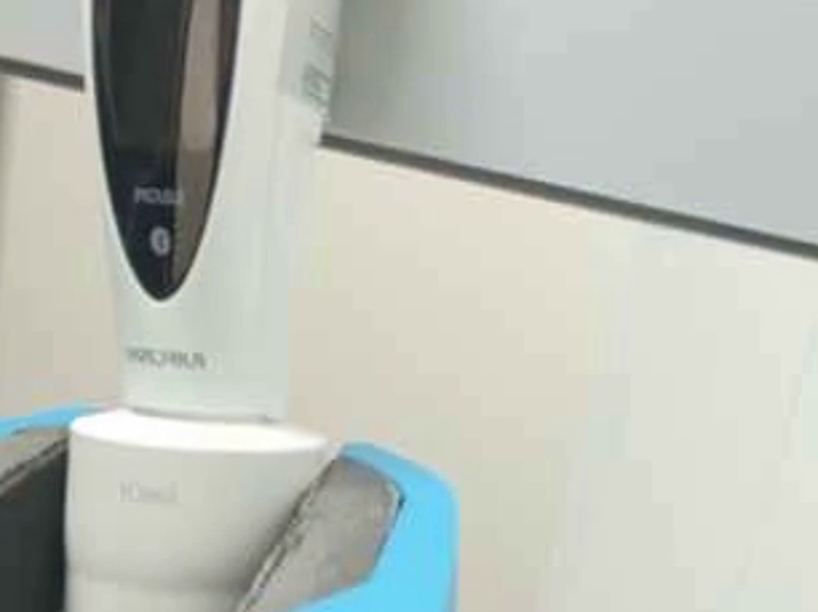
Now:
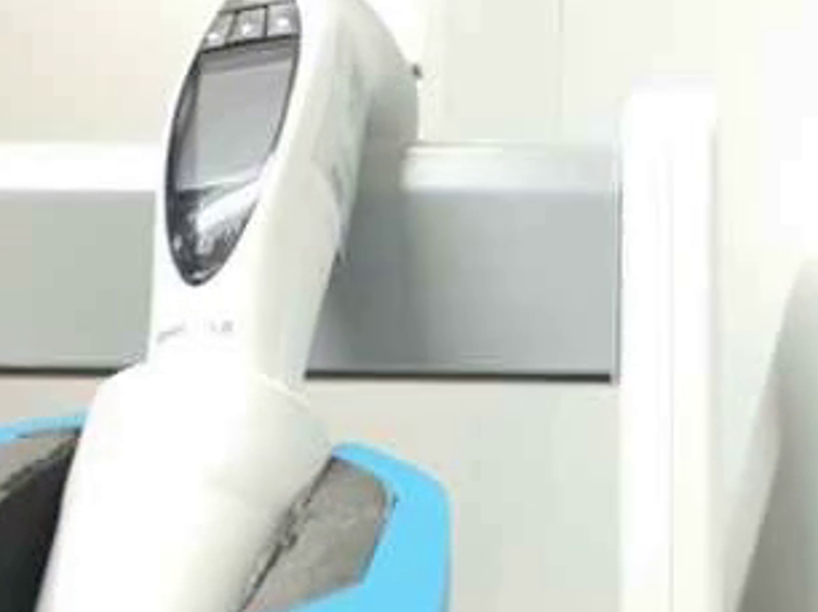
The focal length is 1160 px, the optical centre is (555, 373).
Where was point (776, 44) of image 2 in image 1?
out of view
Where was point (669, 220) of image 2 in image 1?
out of view
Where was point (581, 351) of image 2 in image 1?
out of view
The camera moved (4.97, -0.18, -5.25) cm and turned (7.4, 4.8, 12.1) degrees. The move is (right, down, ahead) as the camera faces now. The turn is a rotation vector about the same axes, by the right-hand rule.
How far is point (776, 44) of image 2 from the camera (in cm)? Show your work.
Same point in image 1: out of view, so can't triangulate
Estimated depth ≈ 27.9 cm
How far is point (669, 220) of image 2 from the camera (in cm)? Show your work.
Same point in image 1: out of view, so can't triangulate
Estimated depth ≈ 23.5 cm
